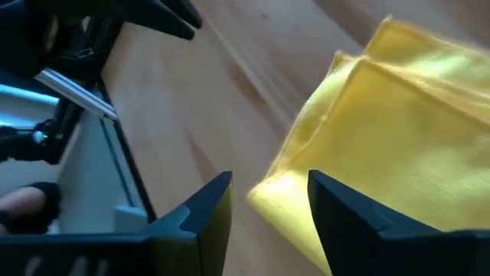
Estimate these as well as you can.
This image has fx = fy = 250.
lateral correction for the yellow towel located at 390,130 - right: 8.5 cm
fingertips to the yellow towel located at 390,130 along approach axis - 6.2 cm
